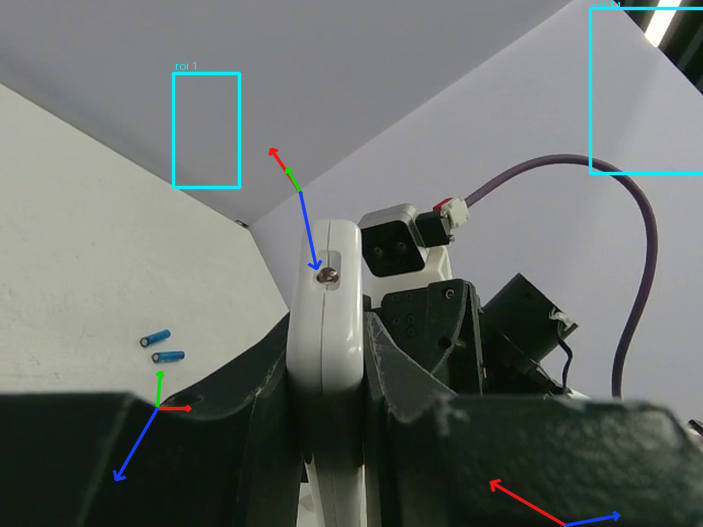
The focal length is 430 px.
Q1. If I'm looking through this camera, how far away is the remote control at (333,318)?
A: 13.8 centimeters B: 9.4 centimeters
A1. B

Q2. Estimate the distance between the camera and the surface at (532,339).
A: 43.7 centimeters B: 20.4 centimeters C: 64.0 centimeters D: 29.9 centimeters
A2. D

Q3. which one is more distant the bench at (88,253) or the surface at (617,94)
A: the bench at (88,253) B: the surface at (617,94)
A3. B

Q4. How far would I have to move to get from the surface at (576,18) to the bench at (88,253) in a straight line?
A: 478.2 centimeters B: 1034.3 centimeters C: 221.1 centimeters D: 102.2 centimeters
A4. D

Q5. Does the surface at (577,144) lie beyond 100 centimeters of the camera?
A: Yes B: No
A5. B

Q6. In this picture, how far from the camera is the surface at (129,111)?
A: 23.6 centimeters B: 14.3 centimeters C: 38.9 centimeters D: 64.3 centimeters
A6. D

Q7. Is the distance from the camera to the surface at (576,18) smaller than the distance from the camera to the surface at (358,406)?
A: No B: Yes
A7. A

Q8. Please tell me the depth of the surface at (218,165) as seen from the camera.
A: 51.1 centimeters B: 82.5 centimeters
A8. B

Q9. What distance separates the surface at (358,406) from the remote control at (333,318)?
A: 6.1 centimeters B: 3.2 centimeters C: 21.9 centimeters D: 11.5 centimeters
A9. A

